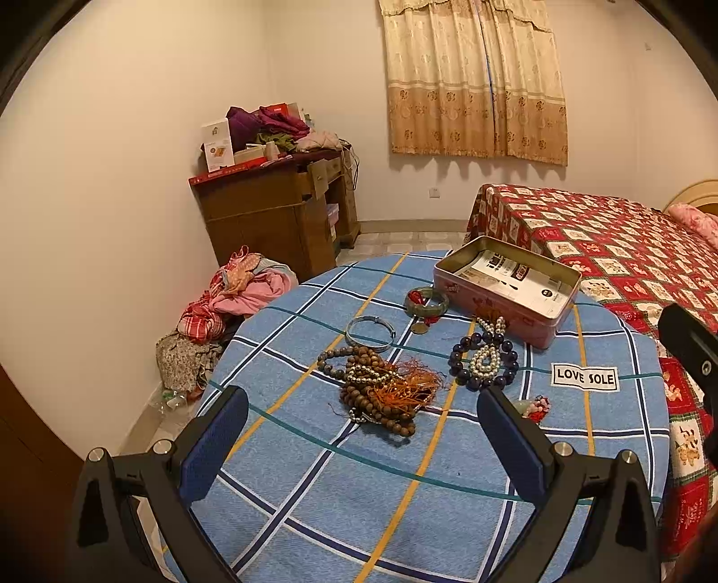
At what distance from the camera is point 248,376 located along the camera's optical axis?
0.984 feet

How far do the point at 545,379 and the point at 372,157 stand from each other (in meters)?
2.184

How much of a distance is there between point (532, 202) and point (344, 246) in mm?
1509

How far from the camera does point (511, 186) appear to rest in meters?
1.150

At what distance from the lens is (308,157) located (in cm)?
107.7

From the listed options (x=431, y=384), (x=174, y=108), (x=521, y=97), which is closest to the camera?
(x=431, y=384)

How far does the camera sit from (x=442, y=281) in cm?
39.1

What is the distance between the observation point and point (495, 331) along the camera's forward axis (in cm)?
31.1

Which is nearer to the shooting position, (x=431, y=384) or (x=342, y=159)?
(x=431, y=384)

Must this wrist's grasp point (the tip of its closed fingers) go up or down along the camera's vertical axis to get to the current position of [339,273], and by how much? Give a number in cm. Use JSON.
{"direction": "up", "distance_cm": 9.8}

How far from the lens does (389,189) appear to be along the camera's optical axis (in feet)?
7.046

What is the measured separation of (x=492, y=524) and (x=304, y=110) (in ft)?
8.184

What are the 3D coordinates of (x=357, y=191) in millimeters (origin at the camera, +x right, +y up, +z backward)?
(-38, 997, -2188)

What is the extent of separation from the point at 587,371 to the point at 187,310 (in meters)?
1.415

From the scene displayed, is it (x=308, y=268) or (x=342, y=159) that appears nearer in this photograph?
(x=308, y=268)

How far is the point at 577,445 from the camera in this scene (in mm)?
174

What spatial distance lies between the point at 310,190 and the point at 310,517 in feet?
3.954

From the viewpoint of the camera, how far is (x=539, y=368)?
263mm

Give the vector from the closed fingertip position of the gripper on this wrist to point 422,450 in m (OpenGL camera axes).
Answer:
(0.052, -0.088, -0.083)

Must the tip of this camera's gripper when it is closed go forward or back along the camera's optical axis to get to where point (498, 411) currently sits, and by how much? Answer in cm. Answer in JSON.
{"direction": "back", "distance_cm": 4.4}

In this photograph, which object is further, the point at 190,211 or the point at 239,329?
the point at 190,211

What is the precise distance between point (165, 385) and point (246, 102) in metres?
1.805

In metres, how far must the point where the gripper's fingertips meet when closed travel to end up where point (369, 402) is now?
0.126

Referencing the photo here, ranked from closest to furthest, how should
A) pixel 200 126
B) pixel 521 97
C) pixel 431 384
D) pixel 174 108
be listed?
1. pixel 431 384
2. pixel 174 108
3. pixel 200 126
4. pixel 521 97

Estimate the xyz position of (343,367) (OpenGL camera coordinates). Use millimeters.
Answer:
(-22, -67, -316)

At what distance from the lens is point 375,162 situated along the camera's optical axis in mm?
2013

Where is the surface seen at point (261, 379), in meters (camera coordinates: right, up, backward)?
(-0.115, -0.081, -0.296)
